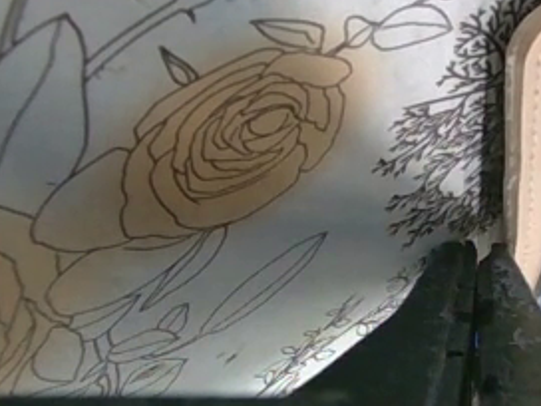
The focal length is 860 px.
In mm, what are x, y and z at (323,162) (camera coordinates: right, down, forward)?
(7, -5, 105)

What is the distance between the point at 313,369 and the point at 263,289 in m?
0.036

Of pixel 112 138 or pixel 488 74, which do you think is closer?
pixel 112 138

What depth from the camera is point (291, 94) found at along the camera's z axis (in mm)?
92

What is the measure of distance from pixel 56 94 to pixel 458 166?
66 millimetres

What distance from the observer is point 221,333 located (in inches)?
4.86

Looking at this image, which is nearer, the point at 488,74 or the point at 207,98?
the point at 207,98

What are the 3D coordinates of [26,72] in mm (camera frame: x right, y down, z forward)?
(-18, -10, 73)

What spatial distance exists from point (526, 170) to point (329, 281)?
34mm

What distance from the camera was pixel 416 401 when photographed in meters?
0.079

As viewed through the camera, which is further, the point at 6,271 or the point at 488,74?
the point at 488,74

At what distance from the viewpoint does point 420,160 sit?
4.64 inches

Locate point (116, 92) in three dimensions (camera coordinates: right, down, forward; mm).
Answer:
(-13, -10, 80)

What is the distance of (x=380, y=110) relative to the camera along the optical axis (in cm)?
10.4

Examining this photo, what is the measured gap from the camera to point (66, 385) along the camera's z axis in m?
0.111

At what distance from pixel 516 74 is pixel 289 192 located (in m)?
0.033

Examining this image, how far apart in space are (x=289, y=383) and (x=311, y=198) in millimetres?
51

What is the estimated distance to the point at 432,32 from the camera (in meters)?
0.097

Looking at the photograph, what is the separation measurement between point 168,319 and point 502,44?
54 mm

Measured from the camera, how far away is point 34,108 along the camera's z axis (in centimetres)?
7.7

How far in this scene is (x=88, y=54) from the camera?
7.5cm
